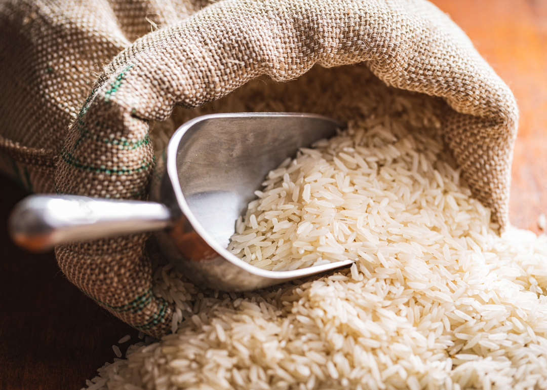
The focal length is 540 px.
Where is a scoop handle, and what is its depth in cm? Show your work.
Pixel: (81, 220)
Edge pixels: (7, 223), (170, 213)
Size in the image = √((170 − 7)² + (223 − 213)²) = 163 px
Physical size ≈ 5.4 cm
Distance = focal length × physical size / size in the image = 540 × 5.4 / 163 = 17.9 cm
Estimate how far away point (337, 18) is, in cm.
24.6
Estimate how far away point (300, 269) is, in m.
0.234
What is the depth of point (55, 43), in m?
0.256
